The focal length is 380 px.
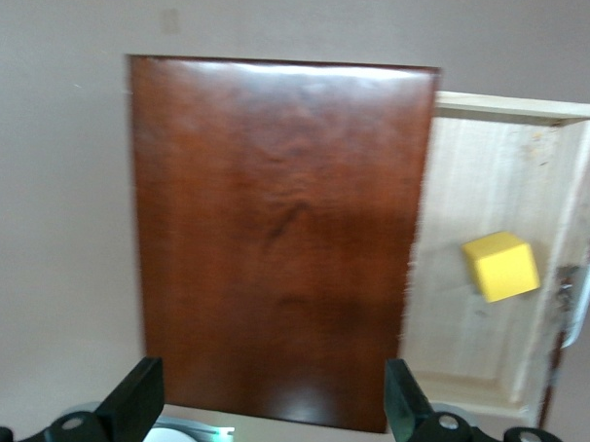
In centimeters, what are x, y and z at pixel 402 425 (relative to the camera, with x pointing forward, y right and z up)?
(12.0, 3.5, -6.6)

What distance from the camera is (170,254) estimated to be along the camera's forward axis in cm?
35.4

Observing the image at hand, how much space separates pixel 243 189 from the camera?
32.9cm

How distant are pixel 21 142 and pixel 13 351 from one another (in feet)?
1.24

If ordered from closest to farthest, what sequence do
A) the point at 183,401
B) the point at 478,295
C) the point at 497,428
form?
the point at 183,401, the point at 478,295, the point at 497,428

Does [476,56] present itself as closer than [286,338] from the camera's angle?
No

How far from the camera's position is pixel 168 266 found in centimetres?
35.7

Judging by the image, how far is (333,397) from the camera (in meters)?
0.37

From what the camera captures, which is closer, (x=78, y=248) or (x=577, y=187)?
(x=577, y=187)

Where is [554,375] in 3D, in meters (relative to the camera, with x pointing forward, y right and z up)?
(0.364, 0.256, -0.152)

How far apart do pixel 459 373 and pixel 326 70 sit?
1.225ft

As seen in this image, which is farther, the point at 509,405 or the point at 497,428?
the point at 497,428

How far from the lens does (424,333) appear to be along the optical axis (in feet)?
1.43

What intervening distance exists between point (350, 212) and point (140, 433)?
0.757ft

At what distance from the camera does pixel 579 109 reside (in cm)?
32.3

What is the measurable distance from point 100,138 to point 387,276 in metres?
0.46

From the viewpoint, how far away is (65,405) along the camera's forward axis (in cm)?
68.5

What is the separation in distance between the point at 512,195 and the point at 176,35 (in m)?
0.46

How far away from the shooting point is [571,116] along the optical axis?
13.15 inches

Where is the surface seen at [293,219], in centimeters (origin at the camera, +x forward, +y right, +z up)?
(32.9, -0.1, 0.1)

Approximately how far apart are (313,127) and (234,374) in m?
0.25

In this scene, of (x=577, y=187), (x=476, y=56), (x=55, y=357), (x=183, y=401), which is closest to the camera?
(x=577, y=187)

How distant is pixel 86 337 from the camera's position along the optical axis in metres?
0.64
